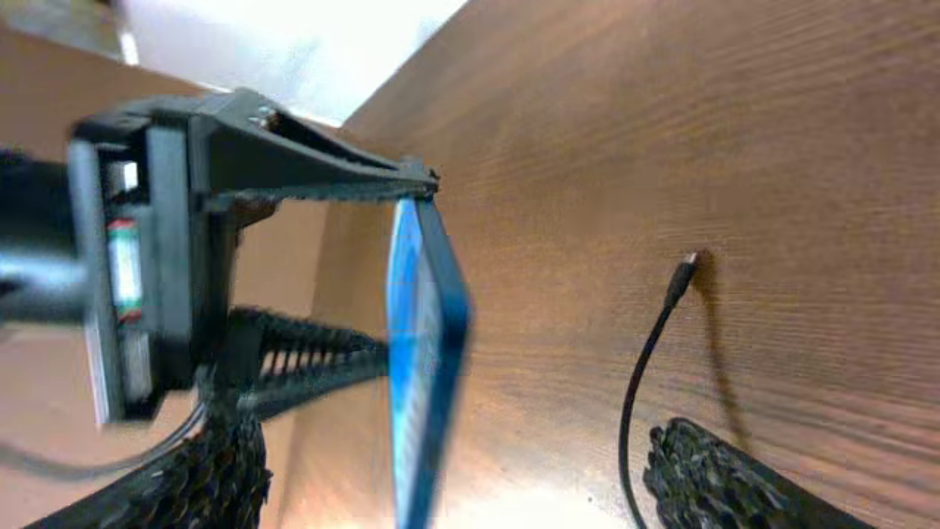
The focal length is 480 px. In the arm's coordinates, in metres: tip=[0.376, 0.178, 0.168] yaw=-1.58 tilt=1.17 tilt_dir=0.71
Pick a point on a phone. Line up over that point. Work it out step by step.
Phone: at (426, 353)
Where the gripper would land: (847, 435)
Gap right in the image ~ -0.014 m
Gap up in the image ~ 0.018 m
Image right, in the arm's axes = (cos(yaw), sin(yaw)) = (cos(-1.58), sin(-1.58)) = (-0.009, -1.000)
Image up, in the arm's axes = (-sin(yaw), cos(yaw)) = (1.000, -0.009)
Move = gap right * image right + gap up * image up = -0.014 * (-0.009, -1.000) + 0.018 * (1.000, -0.009) = (0.018, 0.014) m
New position = tip + move = (0.376, 0.178) + (0.018, 0.014) = (0.394, 0.192) m
Distance to move = sqrt(0.018**2 + 0.014**2) = 0.023 m
Already lined up (within 0.02 m)? 0.023 >= 0.02, so no
